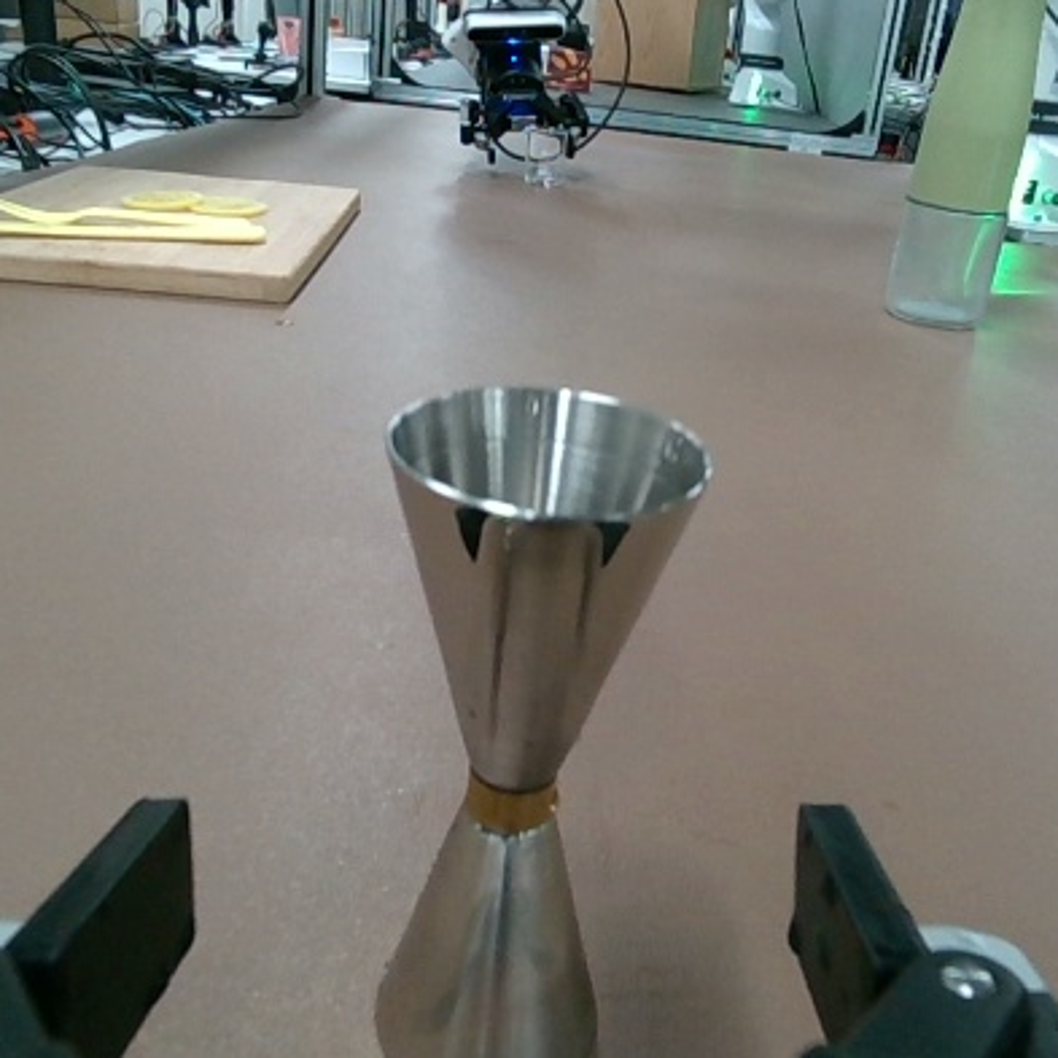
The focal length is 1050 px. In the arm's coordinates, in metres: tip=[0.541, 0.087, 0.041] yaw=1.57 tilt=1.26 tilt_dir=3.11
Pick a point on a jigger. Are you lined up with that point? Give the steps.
Jigger: pixel (520, 717)
Going straight down, the gripper lands at: (499, 823)
Offset right in the picture ≈ 0.002 m
Offset up in the picture ≈ -0.003 m
Picture right, in the arm's axes = (cos(yaw), sin(yaw)) = (cos(1.57), sin(1.57)) = (0.001, 1.000)
Picture up, in the arm's axes = (-sin(yaw), cos(yaw)) = (-1.000, 0.001)
Move = offset right * picture right + offset up * picture up = 0.002 * (0.001, 1.000) + (-0.003) * (-1.000, 0.001) = (0.003, 0.002) m
Target = tip + move = (0.541, 0.087) + (0.003, 0.002) = (0.544, 0.089) m
Distance to move = sqrt(0.003^2 + 0.002^2) = 0.004 m
Lined up (within 0.02 m)? 0.004 < 0.02, so yes
